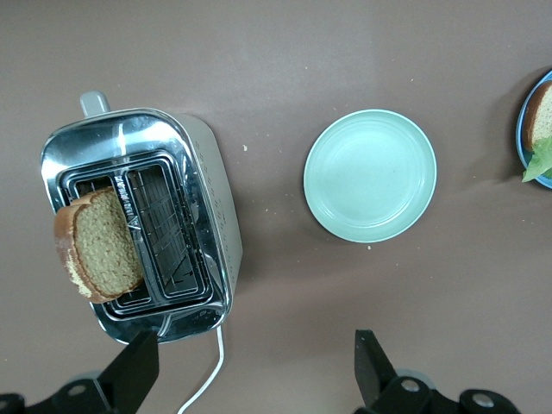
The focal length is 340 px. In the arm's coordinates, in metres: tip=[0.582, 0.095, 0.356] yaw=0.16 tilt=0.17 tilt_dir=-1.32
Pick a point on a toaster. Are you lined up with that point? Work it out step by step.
Toaster: pixel (207, 198)
Where the gripper would land: (267, 189)
Offset right in the image ≈ -0.057 m
Offset up in the image ≈ 0.028 m, ignoring height (the point only appears below the landing spot because of the viewpoint)
Image right, in the arm's axes = (cos(yaw), sin(yaw)) = (cos(0.16), sin(0.16)) = (0.987, 0.159)
Image up, in the arm's axes = (-sin(yaw), cos(yaw)) = (-0.159, 0.987)
Move = offset right × image right + offset up × image up = -0.057 × (0.987, 0.159) + 0.028 × (-0.159, 0.987) = (-0.061, 0.019) m
Target = tip + move = (0.582, 0.095) + (-0.061, 0.019) = (0.521, 0.114) m
Distance to move = √((-0.061)² + 0.019²) = 0.064 m
Lined up (within 0.02 m)? 0.064 ≥ 0.02, so no
